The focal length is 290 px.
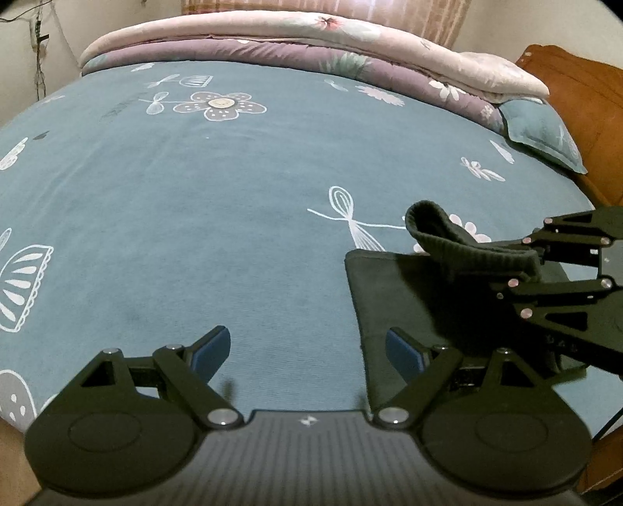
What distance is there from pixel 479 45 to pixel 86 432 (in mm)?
2876

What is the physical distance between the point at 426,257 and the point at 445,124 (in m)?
0.603

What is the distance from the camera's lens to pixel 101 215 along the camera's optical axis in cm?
24.8

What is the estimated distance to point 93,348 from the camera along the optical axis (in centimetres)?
16.5

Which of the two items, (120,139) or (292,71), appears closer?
(120,139)

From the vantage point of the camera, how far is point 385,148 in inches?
17.96

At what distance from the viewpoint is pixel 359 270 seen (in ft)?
0.825

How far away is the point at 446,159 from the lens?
0.491 meters

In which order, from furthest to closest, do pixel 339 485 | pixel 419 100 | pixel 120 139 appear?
pixel 419 100 → pixel 120 139 → pixel 339 485

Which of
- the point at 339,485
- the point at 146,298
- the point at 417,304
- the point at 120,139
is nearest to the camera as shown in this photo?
the point at 339,485

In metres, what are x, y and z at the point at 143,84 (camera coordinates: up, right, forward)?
(0.453, -0.416, 0.543)

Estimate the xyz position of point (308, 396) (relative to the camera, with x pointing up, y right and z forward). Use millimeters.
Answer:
(-91, 0, 184)

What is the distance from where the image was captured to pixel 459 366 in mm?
89

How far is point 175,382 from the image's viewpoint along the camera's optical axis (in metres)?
0.075

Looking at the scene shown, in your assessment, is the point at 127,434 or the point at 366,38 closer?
the point at 127,434

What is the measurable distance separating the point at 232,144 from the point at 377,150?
0.230 metres

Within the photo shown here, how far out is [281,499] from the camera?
3.9 cm

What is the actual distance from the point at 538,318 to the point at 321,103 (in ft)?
1.898

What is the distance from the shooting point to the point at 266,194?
30.9cm

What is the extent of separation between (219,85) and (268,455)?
70.6 centimetres

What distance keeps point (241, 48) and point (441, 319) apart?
951 millimetres

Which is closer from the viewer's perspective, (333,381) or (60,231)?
(333,381)

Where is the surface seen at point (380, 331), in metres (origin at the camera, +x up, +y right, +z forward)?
(-0.053, 0.056, 0.216)
